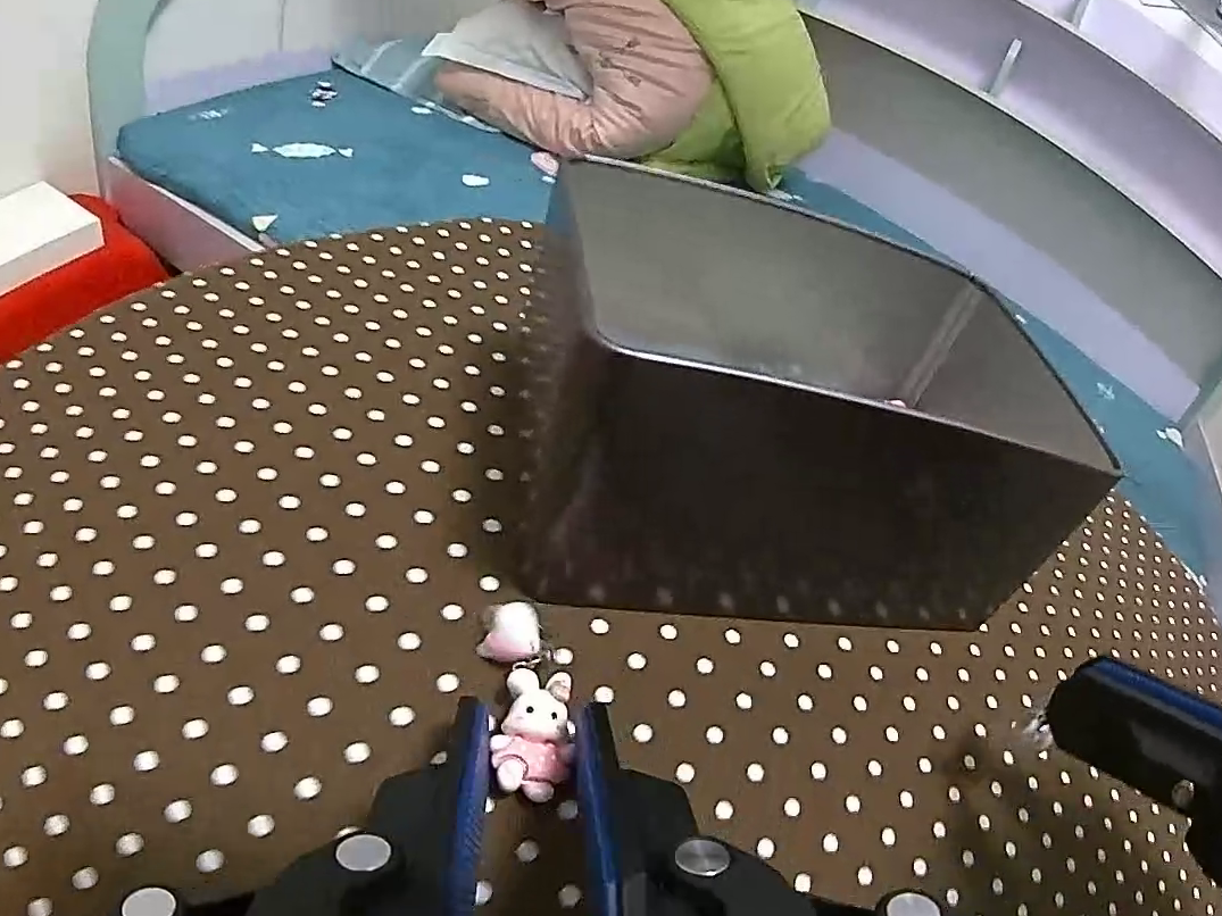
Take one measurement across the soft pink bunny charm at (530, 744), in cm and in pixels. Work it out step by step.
Real span ≈ 2.3 cm
Endpoints: (526, 797), (537, 679)
Span in pixels = √((537 - 526)² + (797 - 679)²) = 119 px
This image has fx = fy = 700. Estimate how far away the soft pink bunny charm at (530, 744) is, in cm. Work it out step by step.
Depth = focal length × real span / span in pixels = 700 × 2.3 / 119 = 13.5 cm
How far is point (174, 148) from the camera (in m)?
0.899
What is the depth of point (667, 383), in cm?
11.0
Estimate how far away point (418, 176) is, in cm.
92.8
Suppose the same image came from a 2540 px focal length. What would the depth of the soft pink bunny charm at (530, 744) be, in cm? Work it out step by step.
Depth = focal length × real span / span in pixels = 2540 × 2.3 / 119 = 49.1 cm
